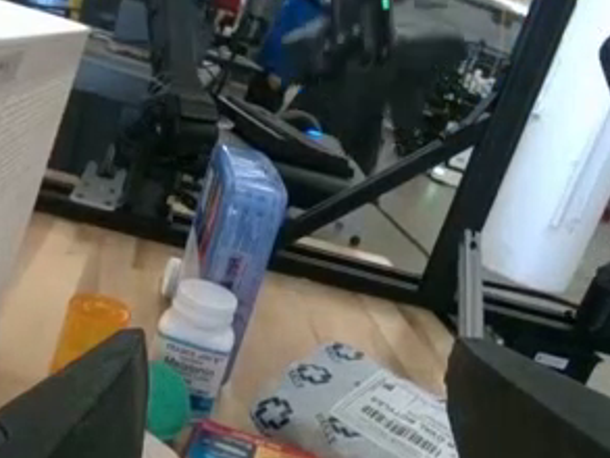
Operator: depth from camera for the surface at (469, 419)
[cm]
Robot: About 9.8 cm from the camera.
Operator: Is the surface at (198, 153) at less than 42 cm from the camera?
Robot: no
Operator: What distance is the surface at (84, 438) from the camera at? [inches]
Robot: It's about 2.8 in away.
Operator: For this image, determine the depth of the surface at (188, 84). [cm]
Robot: I'd say 66.6 cm.
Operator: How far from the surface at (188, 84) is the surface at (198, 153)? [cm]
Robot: Straight line: 6.9 cm.
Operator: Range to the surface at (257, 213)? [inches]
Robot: Roughly 15.7 in.
